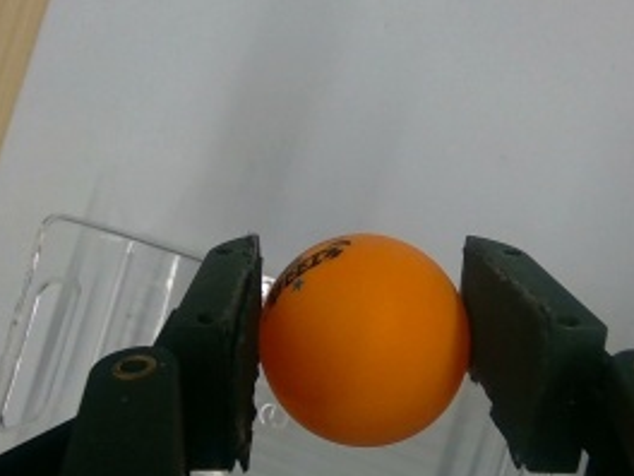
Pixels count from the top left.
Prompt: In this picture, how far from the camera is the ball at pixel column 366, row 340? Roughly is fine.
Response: About 3 in.

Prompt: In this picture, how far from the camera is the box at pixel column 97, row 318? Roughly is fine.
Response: About 13 in.

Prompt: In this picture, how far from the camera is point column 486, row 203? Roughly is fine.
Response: About 11 in.

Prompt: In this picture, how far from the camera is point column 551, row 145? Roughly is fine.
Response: About 11 in.

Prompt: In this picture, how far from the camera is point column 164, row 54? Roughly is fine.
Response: About 14 in.

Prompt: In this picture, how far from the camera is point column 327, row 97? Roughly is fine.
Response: About 13 in.

